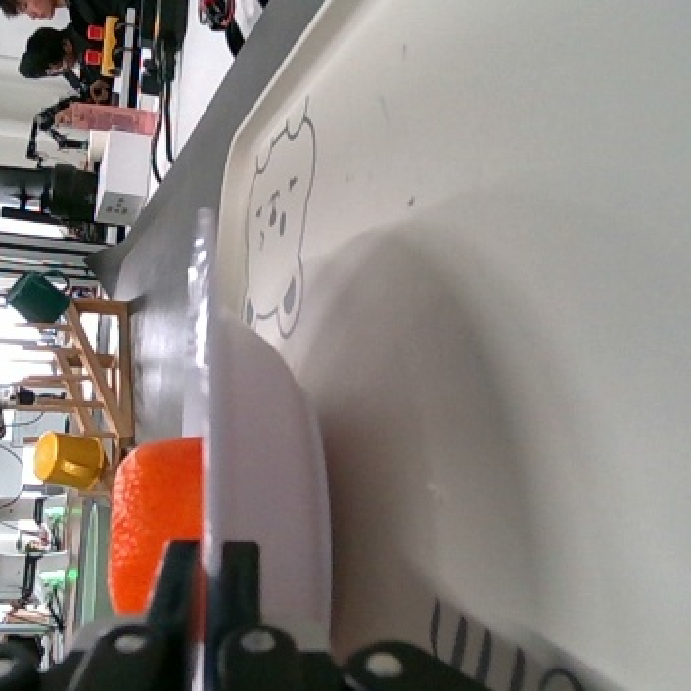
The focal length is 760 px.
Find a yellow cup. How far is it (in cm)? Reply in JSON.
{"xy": [69, 459], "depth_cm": 96.6}
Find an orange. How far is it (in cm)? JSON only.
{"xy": [155, 494], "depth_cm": 21.5}
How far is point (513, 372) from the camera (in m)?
0.148
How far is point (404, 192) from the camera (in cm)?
20.6
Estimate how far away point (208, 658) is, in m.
0.129
